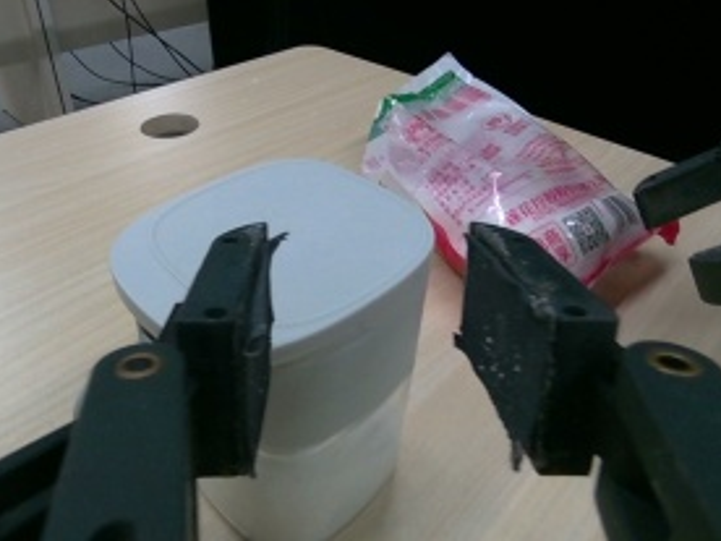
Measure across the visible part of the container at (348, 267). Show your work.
Real size ≈ 12.8 cm
Edges: (241, 173), (371, 498)
Apparent size = √((371 − 241)² + (498 − 173)²) = 350 px
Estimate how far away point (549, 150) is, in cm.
34.0
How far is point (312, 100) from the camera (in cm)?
54.2
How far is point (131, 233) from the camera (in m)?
0.161
